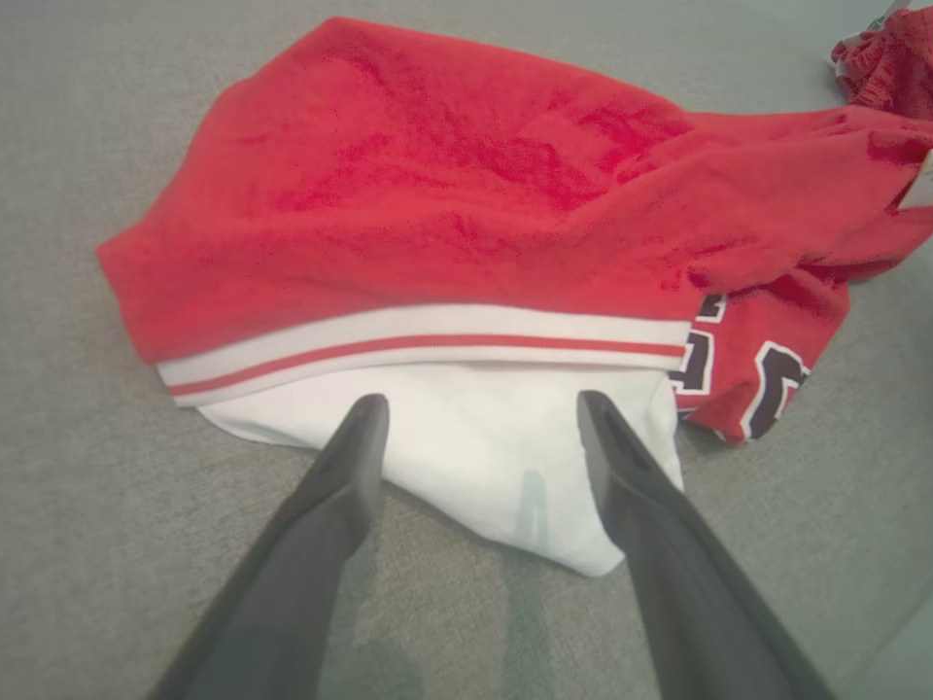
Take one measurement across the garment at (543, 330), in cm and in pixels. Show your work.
Physical size ≈ 16.3 cm
Opposite edges: (512, 543), (583, 70)
Apparent size = √((583 − 512)² + (543 − 70)²) = 478 px
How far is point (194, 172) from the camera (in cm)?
14.0
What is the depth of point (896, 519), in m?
0.200
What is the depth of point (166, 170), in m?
0.180
